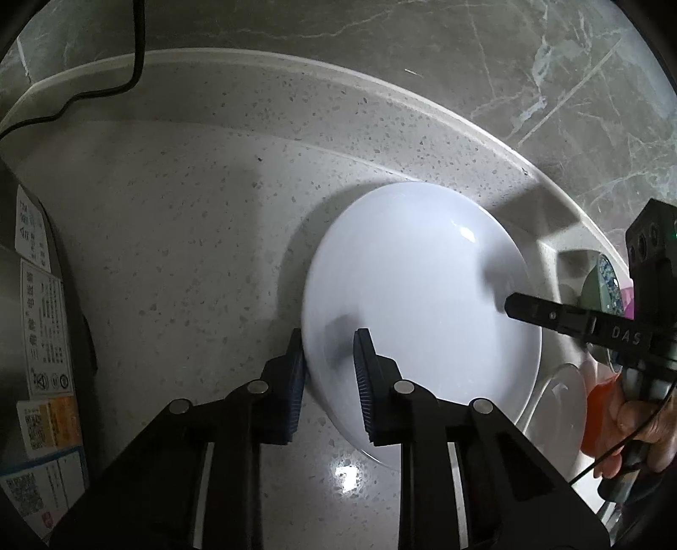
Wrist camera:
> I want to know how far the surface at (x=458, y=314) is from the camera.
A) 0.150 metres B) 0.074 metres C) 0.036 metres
A)
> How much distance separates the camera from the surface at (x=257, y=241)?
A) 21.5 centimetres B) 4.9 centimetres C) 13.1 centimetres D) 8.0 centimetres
C)
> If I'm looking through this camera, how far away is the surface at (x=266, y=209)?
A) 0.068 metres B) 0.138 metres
B)
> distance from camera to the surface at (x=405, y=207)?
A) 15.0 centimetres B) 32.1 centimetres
A)
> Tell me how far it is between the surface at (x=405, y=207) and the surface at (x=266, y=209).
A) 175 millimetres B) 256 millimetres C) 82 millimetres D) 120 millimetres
C)
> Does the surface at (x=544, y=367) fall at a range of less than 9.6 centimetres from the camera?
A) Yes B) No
B)
